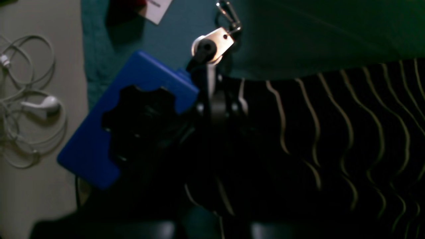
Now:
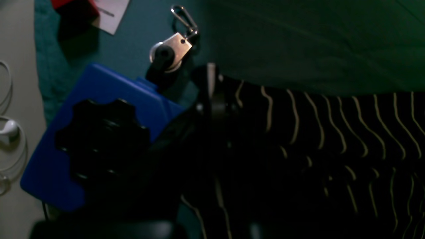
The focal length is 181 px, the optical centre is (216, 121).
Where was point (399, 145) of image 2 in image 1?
out of view
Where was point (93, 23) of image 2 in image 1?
[140, 12]
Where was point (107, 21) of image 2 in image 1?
[153, 11]
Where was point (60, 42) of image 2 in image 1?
[107, 28]
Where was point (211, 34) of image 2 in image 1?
[253, 32]
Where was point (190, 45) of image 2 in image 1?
[232, 41]
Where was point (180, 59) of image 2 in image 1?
[221, 54]
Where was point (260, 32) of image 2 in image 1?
[304, 33]
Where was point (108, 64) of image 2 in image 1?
[149, 53]
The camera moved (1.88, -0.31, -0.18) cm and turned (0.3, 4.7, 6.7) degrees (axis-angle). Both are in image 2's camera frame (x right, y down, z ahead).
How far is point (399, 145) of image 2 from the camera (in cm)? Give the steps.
In image 1: out of view, so can't triangulate
Depth by eye: about 19.5 cm
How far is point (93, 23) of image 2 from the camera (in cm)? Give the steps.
In image 1: (140, 12)
Lens distortion: small
Without the rotation = (140, 12) rotated by (-0.3, -4.7, -6.7) degrees = (109, 20)
Parallax in x = 109 - 93 = 16 px
Pixels from centre = 109 - 216 = -107 px
Depth = (focal length * move right - pixels from centre * move ahead) / parallax = (181 * 1.88 - (-107) * (-0.18)) / 16 = (340.28 - 19.26) / 16 = 321.02 / 16 = 20.1 cm
